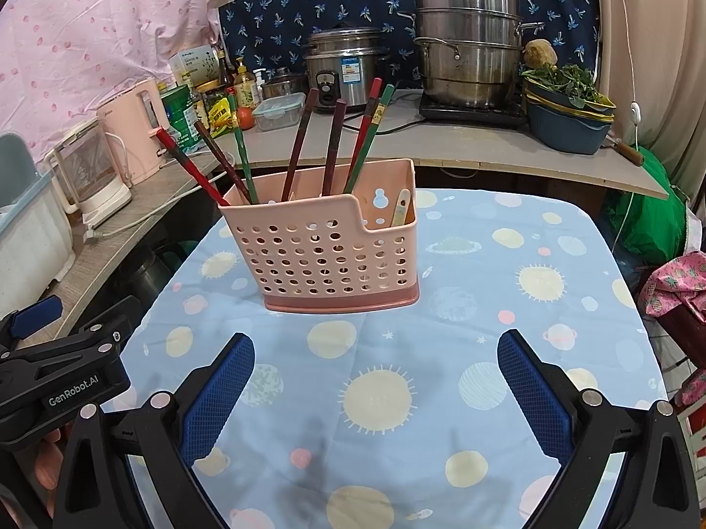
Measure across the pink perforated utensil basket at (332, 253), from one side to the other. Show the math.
Real size ~ 16.1 cm
Opposite edges: (314, 167), (330, 313)
Size in pixels = sqrt((330 - 314)**2 + (313 - 167)**2) = 147 px
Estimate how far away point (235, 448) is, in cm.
21.6
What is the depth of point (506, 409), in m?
0.225
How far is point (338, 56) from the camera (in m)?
0.698
